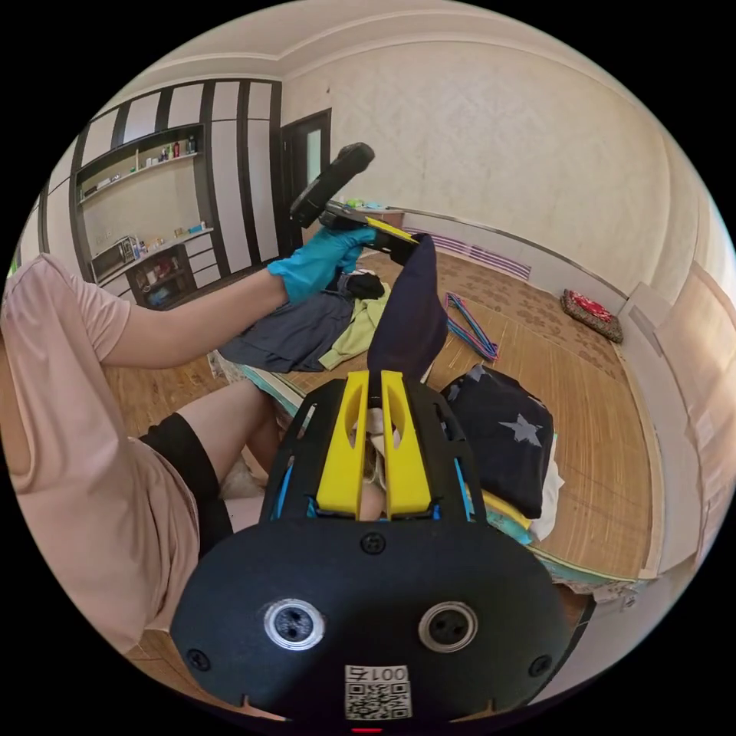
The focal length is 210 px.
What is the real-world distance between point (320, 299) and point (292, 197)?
9.543ft

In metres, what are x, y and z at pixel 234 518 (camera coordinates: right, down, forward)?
(-0.235, 0.254, 0.282)

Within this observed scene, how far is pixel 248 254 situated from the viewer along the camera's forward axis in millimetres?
2535

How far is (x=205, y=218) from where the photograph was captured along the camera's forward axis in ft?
5.900

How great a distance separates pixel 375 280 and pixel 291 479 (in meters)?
0.887

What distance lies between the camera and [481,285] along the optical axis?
130.7cm

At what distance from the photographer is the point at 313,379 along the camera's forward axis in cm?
60.8

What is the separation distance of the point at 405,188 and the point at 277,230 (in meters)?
2.016

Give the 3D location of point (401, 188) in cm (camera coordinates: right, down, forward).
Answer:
(31.9, -183.3, 166.6)

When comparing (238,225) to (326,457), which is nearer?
(326,457)

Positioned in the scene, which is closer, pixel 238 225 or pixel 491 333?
pixel 491 333

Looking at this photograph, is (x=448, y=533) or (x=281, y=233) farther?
(x=281, y=233)

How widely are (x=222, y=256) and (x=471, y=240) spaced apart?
9.867 feet

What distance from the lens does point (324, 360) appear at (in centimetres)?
65.1

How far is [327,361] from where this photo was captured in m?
0.651

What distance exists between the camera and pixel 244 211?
2.101 m

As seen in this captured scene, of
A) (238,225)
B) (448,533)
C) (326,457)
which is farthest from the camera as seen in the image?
(238,225)

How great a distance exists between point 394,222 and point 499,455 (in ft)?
7.246

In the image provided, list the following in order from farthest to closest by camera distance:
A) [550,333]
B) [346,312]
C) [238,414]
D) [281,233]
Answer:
[281,233], [550,333], [346,312], [238,414]

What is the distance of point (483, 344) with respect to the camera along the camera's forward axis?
77.2 centimetres

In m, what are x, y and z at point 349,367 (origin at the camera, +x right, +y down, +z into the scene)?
(-0.061, -0.018, 0.652)

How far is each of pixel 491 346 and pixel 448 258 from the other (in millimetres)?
1329

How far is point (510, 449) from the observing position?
0.309m
